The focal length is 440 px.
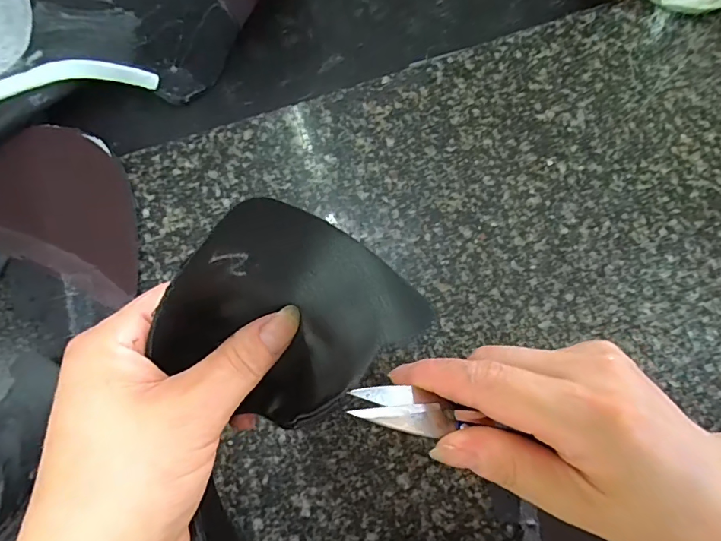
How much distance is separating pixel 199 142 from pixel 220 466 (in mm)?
210

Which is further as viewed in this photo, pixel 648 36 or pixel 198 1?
pixel 648 36

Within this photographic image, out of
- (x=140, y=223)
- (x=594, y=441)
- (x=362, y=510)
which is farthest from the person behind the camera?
(x=140, y=223)

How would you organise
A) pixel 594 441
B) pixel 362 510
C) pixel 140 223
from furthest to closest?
pixel 140 223, pixel 362 510, pixel 594 441

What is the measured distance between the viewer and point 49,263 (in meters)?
0.282

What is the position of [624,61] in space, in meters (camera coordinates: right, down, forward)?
(0.187, -0.149, 0.314)

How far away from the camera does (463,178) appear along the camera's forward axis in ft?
0.979

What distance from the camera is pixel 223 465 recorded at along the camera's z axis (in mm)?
262

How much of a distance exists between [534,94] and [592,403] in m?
0.236

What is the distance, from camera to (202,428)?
15.1cm

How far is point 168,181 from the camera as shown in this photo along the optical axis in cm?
29.9

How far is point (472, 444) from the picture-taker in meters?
0.165

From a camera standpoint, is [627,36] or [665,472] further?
[627,36]

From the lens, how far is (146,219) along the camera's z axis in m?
0.292

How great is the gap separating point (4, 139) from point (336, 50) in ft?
0.777

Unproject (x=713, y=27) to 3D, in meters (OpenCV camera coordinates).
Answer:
(0.253, -0.174, 0.317)

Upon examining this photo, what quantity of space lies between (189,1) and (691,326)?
37.3 cm

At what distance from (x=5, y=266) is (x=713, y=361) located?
0.449 meters

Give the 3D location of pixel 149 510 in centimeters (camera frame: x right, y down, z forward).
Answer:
(-6.4, 7.3, 13.5)

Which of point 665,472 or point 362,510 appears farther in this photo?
point 362,510

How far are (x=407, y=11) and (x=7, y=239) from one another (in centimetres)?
32.3

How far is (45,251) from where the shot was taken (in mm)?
284

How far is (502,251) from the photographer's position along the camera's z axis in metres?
0.288
